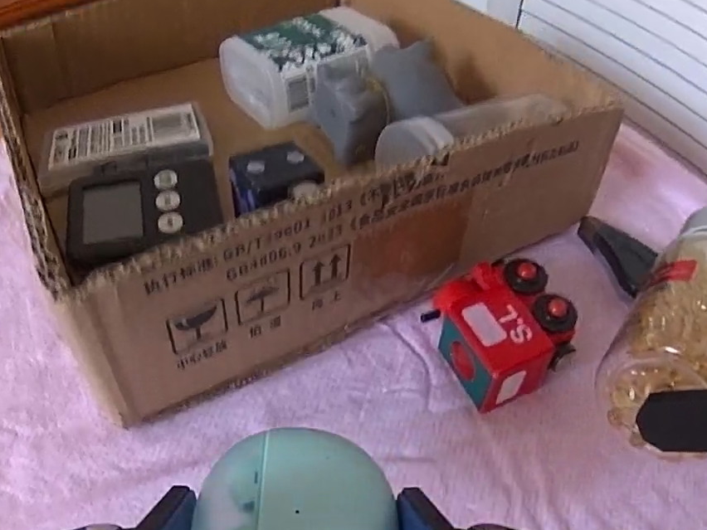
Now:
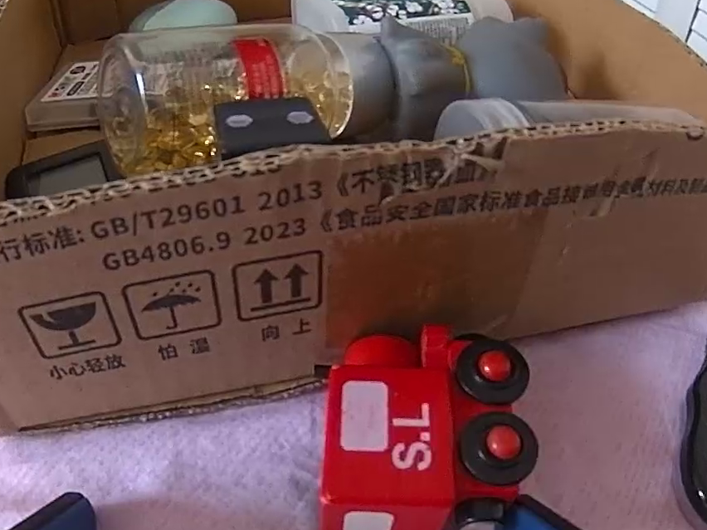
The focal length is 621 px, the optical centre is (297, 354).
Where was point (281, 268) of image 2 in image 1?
[327, 258]
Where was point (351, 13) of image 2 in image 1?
[279, 61]
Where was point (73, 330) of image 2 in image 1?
[199, 328]
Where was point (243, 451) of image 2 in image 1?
[311, 390]
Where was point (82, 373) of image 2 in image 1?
[199, 360]
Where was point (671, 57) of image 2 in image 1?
[525, 53]
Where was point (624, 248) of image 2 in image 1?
[522, 200]
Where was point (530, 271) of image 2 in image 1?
[467, 229]
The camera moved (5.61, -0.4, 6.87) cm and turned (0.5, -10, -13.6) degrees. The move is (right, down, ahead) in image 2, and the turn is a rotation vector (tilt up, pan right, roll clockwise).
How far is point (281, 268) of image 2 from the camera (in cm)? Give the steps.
In image 1: (327, 258)
Lens distortion: small
Corrected for the turn = (327, 258) rotated by (-0.5, 10, 13.6) degrees = (459, 284)
Shift in x = 459 - 281 = 178 px
Pixels from centre = 459 - 297 = 162 px
Depth = (focal length * move right - pixels from centre * move ahead) / shift = (621 * 5.61 - 162 * 6.87) / 178 = (3483.81 - 1112.94) / 178 = 2370.87 / 178 = 13.3 cm
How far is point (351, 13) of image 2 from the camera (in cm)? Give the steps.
In image 1: (279, 61)
Lens distortion: too large to triangulate
Estimated depth ≈ 21.5 cm
